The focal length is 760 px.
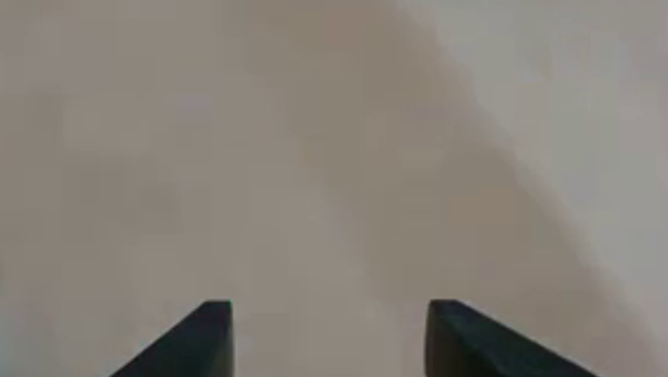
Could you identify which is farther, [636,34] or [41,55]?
[636,34]

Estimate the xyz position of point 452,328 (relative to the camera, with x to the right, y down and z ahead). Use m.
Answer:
(0.014, 0.017, 0.096)

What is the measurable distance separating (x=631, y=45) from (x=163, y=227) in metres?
0.138

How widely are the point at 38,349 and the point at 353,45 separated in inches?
4.20

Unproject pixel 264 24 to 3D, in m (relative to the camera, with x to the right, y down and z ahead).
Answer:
(-0.018, -0.041, 0.193)

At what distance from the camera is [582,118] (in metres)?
0.195

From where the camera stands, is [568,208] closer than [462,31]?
Yes

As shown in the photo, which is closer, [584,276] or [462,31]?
[584,276]

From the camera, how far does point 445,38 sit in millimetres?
203

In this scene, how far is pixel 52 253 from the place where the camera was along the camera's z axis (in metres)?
0.144

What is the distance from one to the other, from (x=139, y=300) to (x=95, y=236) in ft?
0.055

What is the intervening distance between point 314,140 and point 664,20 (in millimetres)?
115

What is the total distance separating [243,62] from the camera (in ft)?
0.602

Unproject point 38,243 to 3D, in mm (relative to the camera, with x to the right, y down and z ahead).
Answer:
(-58, 11, 145)

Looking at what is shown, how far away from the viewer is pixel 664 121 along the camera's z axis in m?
0.200

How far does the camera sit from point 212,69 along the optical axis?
0.180 metres

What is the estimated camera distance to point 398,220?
0.166 m

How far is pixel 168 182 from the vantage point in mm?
159

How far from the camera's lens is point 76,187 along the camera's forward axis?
0.504ft

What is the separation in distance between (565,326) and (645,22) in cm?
10.5
